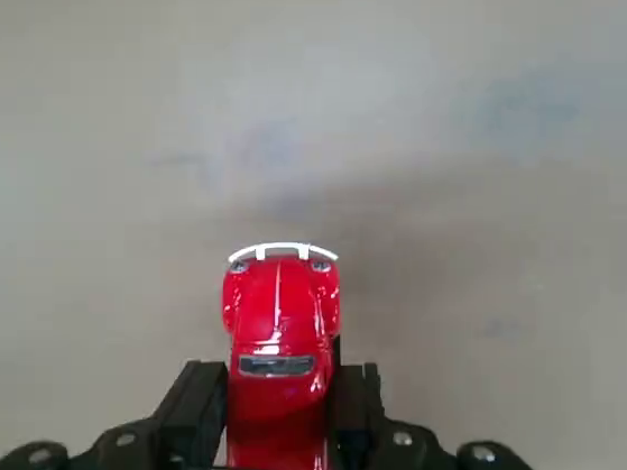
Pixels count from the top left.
> Determine whether the spot at (x=164, y=116) is located at a distance greater than 300 millimeters from the camera. Format: JSON
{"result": true}
> Give a pixel on the red toy car, and its distance along the optical axis in mm. Format: JSON
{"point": [280, 341], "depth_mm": 130}
